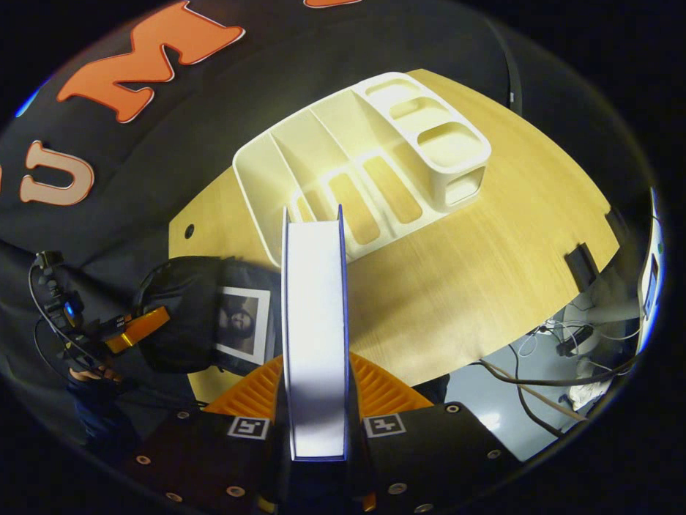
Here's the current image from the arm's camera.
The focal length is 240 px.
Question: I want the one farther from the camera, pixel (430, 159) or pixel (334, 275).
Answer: pixel (430, 159)

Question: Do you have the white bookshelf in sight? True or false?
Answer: true

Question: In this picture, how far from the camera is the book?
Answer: approx. 117 millimeters

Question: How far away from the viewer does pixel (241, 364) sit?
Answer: approx. 386 millimeters

